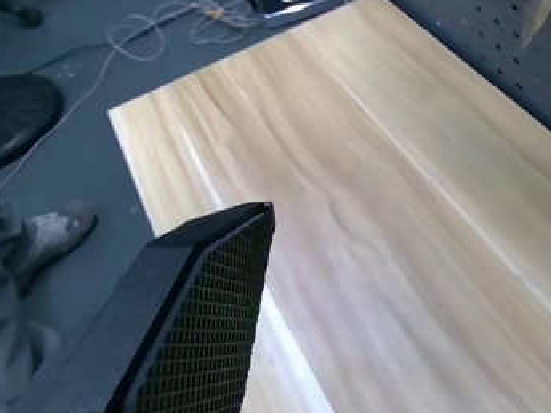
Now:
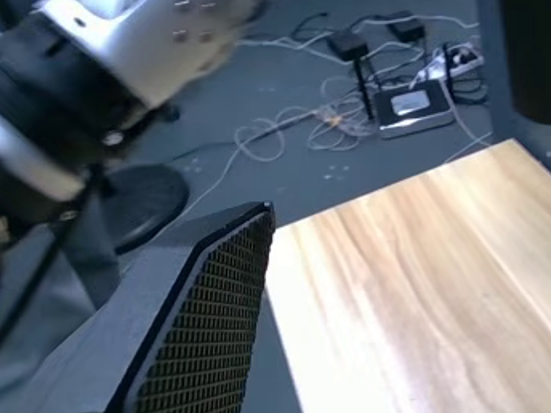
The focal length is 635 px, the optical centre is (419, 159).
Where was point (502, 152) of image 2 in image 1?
[365, 5]
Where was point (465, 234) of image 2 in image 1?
[328, 85]
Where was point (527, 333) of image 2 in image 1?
[389, 168]
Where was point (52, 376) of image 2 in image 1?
on the gripper
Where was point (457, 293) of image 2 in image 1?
[320, 140]
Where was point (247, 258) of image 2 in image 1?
on the gripper
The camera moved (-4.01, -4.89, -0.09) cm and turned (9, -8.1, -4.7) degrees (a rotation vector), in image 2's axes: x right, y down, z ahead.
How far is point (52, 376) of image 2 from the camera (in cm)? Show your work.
In image 1: it moves with the camera, so can't triangulate
Depth by eye: about 6.1 cm
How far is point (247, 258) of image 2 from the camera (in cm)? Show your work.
In image 1: it moves with the camera, so can't triangulate
Depth by eye: about 9.0 cm
